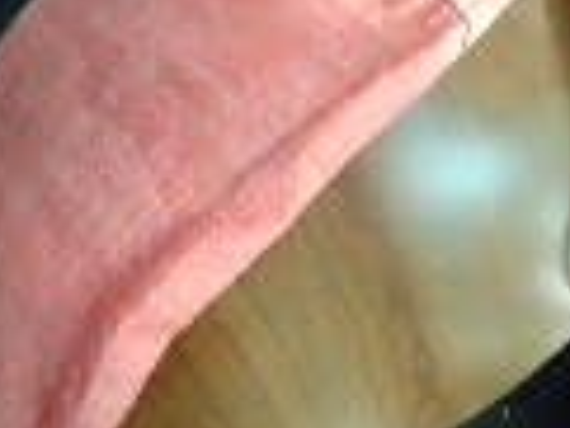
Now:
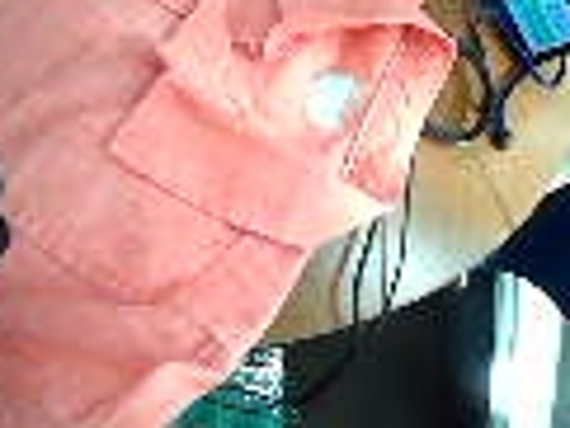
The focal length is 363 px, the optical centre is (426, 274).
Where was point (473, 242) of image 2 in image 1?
out of view
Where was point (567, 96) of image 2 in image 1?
out of view
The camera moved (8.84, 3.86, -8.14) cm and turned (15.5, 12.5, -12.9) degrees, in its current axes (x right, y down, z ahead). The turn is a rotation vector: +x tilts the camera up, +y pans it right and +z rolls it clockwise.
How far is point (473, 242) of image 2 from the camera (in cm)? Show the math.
In image 1: out of view, so can't triangulate
Estimated depth: about 32.0 cm
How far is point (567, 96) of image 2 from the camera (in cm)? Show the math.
In image 1: out of view, so can't triangulate
Estimated depth: about 43.2 cm
